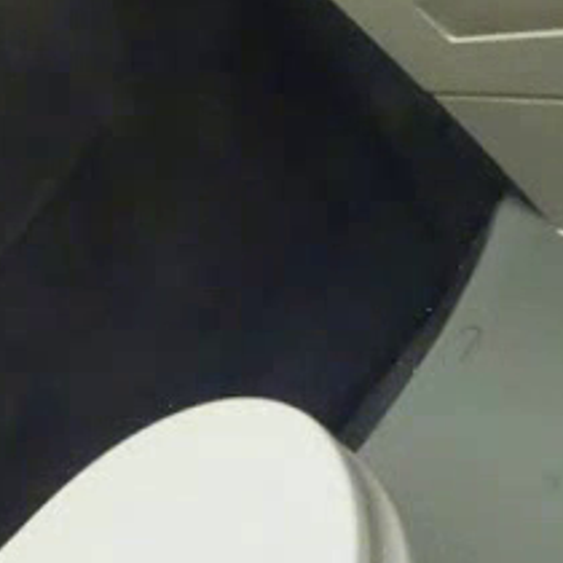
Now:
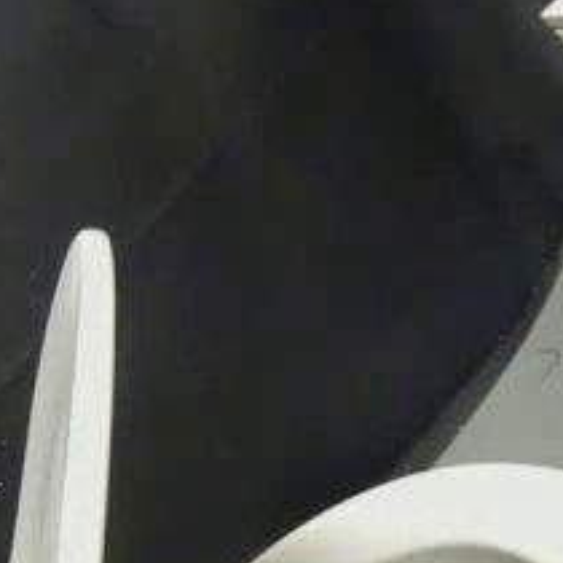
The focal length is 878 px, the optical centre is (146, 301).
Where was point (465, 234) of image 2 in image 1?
[371, 214]
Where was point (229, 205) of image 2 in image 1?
[111, 198]
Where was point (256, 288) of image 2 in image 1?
[147, 280]
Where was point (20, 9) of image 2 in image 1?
out of view
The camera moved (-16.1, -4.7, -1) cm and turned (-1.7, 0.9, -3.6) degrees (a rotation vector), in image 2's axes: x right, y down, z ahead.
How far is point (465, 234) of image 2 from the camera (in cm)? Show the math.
Same point in image 1: (371, 214)
Lens distortion: too large to triangulate
Depth by eye ≈ 126.4 cm
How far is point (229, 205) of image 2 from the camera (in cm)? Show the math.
Same point in image 1: (111, 198)
Lens distortion: too large to triangulate
Depth by eye ≈ 115.0 cm
